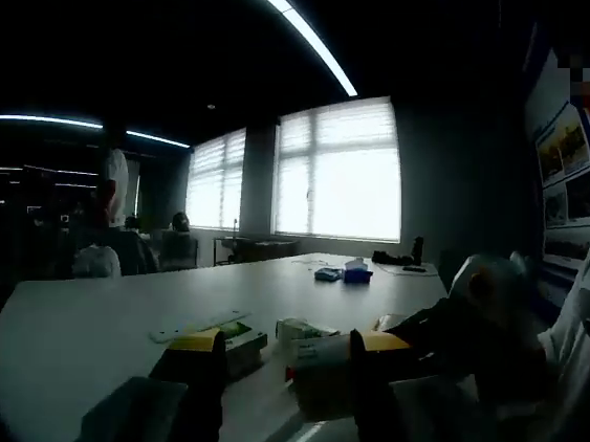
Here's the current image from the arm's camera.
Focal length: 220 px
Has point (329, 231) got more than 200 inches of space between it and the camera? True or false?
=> false
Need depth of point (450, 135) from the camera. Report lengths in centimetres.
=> 191.8 centimetres
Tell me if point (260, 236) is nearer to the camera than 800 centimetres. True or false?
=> true
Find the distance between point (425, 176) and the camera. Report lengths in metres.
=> 2.114 metres
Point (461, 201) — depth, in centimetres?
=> 186.7 centimetres
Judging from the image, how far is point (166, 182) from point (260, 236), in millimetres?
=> 3556 millimetres
